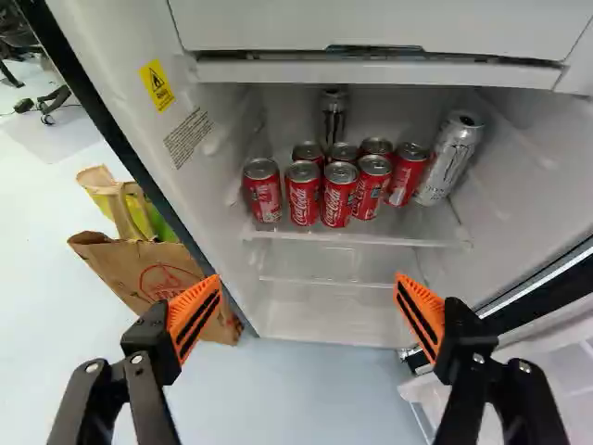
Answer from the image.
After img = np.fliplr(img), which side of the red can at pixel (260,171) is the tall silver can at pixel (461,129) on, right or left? left
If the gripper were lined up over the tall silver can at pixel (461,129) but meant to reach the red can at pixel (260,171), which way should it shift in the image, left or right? left
